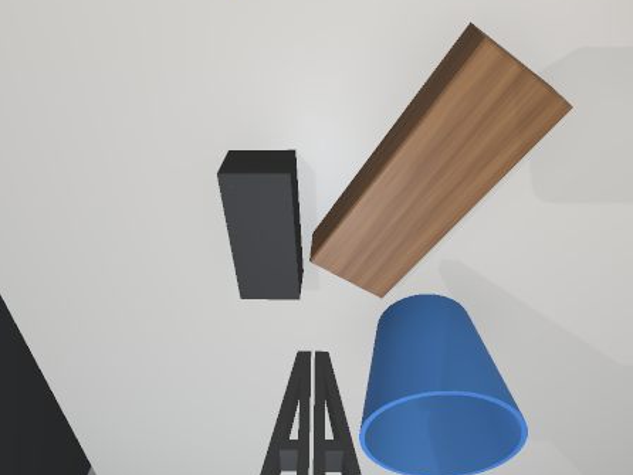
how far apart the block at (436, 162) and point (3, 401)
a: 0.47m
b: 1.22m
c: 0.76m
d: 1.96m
c: 0.76m
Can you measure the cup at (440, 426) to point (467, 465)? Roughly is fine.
0.03m
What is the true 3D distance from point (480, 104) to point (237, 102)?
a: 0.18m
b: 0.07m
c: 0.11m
c: 0.11m
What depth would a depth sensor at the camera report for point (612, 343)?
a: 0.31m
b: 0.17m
a: 0.31m
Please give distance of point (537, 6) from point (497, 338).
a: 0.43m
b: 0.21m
b: 0.21m
